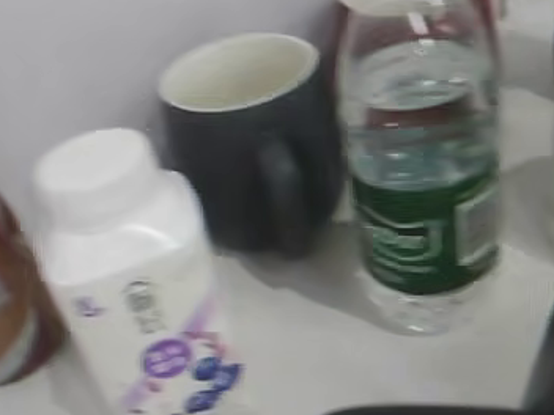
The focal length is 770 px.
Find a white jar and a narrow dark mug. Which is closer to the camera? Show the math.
White jar: at (123, 252), depth ≈ 26.0 cm
Narrow dark mug: at (249, 113), depth ≈ 34.4 cm
Depths: 26.0 < 34.4
Answer: white jar
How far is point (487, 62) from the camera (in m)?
0.27
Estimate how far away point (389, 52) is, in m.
0.27
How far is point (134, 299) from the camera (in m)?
0.27
